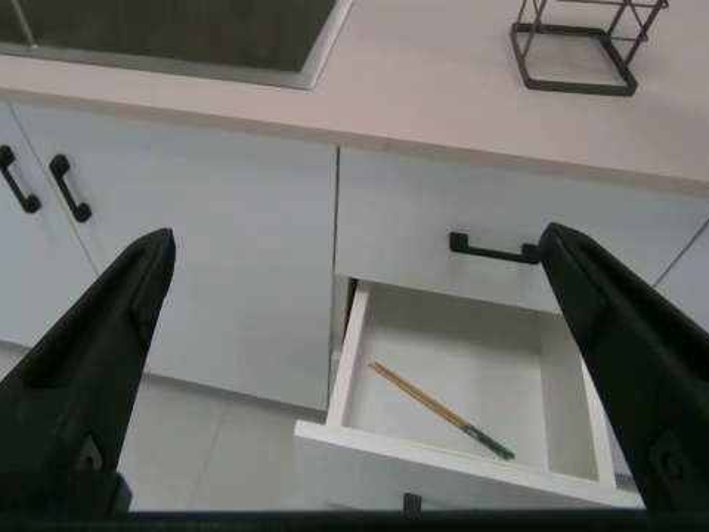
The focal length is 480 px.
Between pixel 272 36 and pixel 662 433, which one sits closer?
pixel 662 433

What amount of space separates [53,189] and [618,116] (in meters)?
0.693

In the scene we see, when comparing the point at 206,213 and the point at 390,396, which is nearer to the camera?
the point at 206,213

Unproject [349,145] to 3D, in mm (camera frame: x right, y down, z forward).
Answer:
(-6, -119, 484)

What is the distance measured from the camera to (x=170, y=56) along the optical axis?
21.99 inches

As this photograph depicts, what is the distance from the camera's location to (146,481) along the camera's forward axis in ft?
3.163

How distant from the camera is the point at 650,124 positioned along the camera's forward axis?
51.3 centimetres

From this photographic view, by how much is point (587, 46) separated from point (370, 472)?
58.4cm

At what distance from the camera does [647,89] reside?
0.567m

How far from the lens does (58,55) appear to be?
0.555 m

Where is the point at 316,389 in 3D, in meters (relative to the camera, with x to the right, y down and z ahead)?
(-0.072, 0.230, 0.902)

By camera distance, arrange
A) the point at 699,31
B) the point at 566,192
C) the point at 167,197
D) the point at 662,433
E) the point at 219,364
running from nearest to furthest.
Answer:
the point at 662,433
the point at 566,192
the point at 167,197
the point at 699,31
the point at 219,364

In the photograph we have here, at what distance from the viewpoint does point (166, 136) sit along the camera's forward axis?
53.2cm

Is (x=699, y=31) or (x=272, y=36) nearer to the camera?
(x=272, y=36)

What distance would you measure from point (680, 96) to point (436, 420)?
0.506 meters

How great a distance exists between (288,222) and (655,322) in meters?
0.524

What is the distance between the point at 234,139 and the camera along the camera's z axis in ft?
1.702

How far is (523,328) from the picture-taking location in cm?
83.3

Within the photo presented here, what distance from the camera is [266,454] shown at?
3.308ft

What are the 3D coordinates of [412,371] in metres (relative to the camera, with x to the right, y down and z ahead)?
(0.090, 0.166, 0.767)

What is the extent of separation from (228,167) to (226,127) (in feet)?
0.213

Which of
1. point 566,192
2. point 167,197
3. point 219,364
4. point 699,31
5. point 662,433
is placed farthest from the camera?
point 219,364

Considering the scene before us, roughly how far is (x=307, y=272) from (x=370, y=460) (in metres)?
0.257
